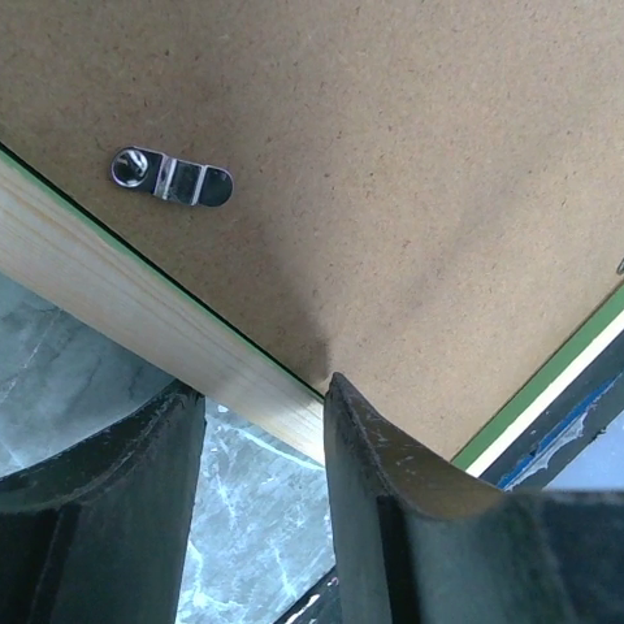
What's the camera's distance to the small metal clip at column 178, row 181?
approximately 10.8 cm
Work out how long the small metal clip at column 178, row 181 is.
approximately 2.4 cm
